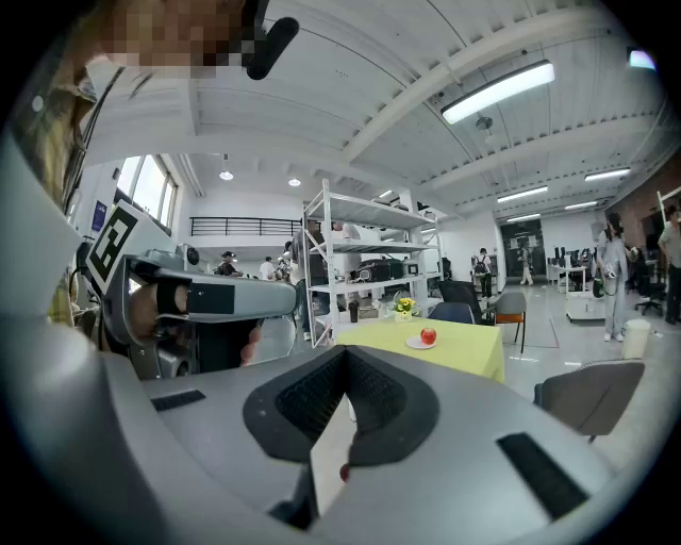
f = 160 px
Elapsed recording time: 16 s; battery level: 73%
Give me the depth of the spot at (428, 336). Approximately 0.69m.
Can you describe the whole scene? A fisheye view past a grey gripper shows a large, bright indoor space with white walls and a beamed ceiling. A cloth-covered table with a red fruit and some flowers stands ahead, next to white metal shelving. Several people are standing around in the background, along with chairs and equipment.
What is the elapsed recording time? The elapsed recording time is 16 s.
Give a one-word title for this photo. Workshop
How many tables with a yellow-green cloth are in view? Just one
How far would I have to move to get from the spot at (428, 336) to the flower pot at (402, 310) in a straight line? Approximately 0.40m.
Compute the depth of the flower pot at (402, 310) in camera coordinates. Approximately 1.08m.
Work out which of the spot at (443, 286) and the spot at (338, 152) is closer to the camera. The spot at (443, 286).
